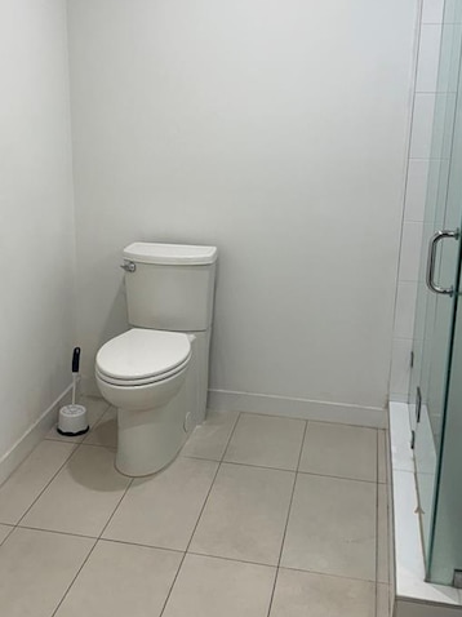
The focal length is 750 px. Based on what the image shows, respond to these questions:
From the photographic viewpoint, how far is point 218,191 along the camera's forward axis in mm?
3147

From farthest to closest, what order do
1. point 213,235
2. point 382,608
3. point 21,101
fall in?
point 213,235 > point 21,101 > point 382,608

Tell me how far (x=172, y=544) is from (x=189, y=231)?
52.3 inches

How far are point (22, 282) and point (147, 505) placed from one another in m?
0.96

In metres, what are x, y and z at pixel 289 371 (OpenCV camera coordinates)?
(0.26, 0.28, 3.35)

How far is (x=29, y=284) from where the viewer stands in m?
2.88

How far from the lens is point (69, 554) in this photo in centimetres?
242

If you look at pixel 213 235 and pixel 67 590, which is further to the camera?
pixel 213 235

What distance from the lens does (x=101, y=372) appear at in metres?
2.71

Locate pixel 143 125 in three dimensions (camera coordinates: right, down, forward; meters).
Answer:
(-0.37, -0.77, 3.11)

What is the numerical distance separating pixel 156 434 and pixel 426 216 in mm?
1355

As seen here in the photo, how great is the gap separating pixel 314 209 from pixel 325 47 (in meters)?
0.64

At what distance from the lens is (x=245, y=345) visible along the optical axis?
11.0 feet

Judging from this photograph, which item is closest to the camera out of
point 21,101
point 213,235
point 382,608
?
point 382,608

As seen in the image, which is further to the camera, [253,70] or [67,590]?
[253,70]

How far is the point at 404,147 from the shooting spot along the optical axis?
2965mm

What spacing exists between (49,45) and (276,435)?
1862mm

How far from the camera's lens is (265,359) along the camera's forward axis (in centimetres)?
335

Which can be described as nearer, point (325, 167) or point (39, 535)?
point (39, 535)

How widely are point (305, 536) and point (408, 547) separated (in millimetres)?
412

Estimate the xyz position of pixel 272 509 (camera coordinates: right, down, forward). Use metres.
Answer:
(0.15, 0.71, 2.72)

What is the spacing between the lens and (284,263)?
3197mm

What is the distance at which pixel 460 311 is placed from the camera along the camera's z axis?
6.39 ft
